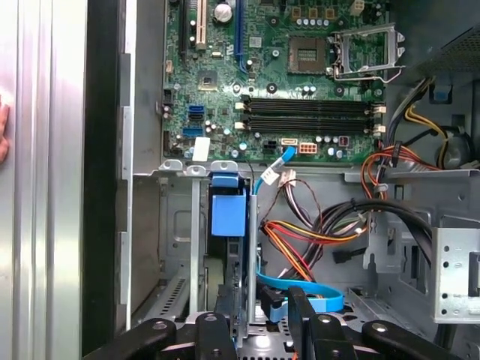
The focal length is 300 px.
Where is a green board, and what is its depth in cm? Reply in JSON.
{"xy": [271, 28], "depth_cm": 32.7}
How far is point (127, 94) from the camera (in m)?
0.178
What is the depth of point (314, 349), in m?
0.089
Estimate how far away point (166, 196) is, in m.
0.343
